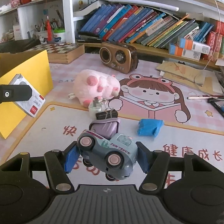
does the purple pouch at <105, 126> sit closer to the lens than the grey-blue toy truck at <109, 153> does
no
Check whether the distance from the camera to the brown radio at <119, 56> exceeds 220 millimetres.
yes
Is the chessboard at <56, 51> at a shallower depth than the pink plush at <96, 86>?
no
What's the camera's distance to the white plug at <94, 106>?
roughly 298 millimetres
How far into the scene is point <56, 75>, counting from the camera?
roughly 463 millimetres
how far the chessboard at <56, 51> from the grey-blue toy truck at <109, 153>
roughly 552 millimetres
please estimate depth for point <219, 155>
roughly 236 millimetres
